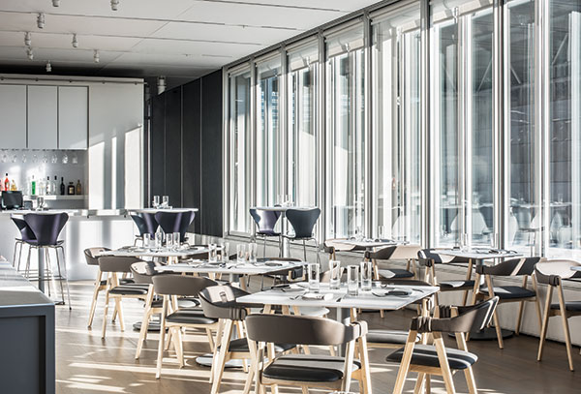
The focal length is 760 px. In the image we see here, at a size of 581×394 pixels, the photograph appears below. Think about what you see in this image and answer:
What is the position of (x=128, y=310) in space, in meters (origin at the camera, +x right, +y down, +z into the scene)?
(-1.87, 1.31, 8.73)

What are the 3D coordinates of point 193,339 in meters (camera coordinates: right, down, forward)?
(-0.90, 1.31, 6.97)

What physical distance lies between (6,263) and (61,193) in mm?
10355

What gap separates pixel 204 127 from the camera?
14969 millimetres

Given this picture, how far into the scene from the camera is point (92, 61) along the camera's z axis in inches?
518

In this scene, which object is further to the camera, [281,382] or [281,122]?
[281,122]

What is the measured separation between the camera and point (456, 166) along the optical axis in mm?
8375

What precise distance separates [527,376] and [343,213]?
5.29 m

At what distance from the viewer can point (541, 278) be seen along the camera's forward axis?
603cm

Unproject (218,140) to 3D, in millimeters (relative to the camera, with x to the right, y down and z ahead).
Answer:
(-1369, -1066, 14336)

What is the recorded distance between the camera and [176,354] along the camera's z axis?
243 inches

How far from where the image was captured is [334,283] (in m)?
4.53

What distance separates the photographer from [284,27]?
1083cm

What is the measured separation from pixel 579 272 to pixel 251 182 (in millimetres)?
7904

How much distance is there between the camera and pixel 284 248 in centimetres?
1120

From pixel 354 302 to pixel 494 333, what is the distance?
3502 mm

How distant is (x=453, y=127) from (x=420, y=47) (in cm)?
111

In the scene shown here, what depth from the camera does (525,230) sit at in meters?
7.45

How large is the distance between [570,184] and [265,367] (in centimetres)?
429

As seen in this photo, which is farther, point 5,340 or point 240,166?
point 240,166

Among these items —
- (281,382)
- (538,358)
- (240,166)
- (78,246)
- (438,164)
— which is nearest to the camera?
(281,382)

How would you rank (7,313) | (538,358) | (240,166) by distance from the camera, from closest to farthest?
(7,313), (538,358), (240,166)

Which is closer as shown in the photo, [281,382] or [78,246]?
[281,382]
